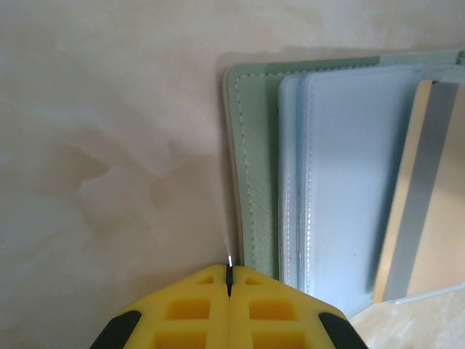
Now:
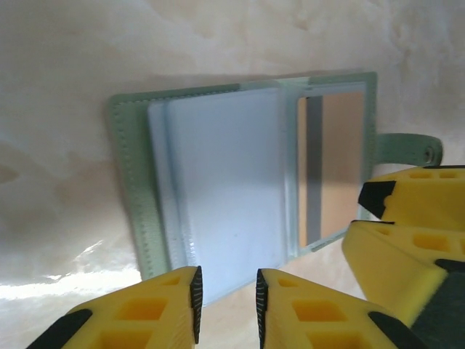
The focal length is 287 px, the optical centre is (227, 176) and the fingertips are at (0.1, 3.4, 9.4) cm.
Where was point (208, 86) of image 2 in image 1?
[342, 58]
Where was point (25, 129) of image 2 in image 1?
[120, 108]
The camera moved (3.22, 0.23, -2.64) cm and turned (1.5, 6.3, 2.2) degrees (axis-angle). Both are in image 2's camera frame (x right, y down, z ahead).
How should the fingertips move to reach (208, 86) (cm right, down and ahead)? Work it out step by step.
Match in image 1: (342, 58)
Lens distortion: small
With the camera's turn undone = (342, 58) rotated by (-1.5, -6.3, -2.2) degrees = (302, 67)
Shift in x = 302 − 208 = 94 px
Pixels from centre = 302 − 227 = 75 px
Depth = (focal length × move right − pixels from centre × move ahead) / shift = (287 × 3.22 − 75 × (-2.64)) / 94 = (924.14 − (-198)) / 94 = 1122.14 / 94 = 11.9 cm
Right of the camera = (x − centre x) × depth / focal length = (208 − 227) × 11.9 / 287 = -0.8 cm
Down from the camera = (y − centre y) × depth / focal length = (86 − 176) × 11.9 / 287 = -3.7 cm
Offset = (right, down, depth) − fingertips = (-0.8, -3.7, 11.9) − (0.1, 3.4, 9.4) = (-0.9, -7.1, 2.5) cm
Is that point where the fingertips would close? no
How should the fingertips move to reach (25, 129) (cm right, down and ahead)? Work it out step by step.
Match in image 1: (120, 108)
Lens distortion: small
With the camera's turn undone = (120, 108) rotated by (-1.5, -6.3, -2.2) degrees = (81, 118)
Shift in x = 81 − 25 = 56 px
Pixels from centre = 81 − 227 = -146 px
Depth = (focal length × move right − pixels from centre × move ahead) / shift = (287 × 3.22 − (-146) × (-2.64)) / 56 = (924.14 − 385.44) / 56 = 538.7 / 56 = 9.6 cm
Right of the camera = (x − centre x) × depth / focal length = (25 − 227) × 9.6 / 287 = -6.8 cm
Down from the camera = (y − centre y) × depth / focal length = (129 − 176) × 9.6 / 287 = -1.6 cm
Offset = (right, down, depth) − fingertips = (-6.8, -1.6, 9.6) − (0.1, 3.4, 9.4) = (-6.9, -5.0, 0.2) cm
Is that point where the fingertips would close? no
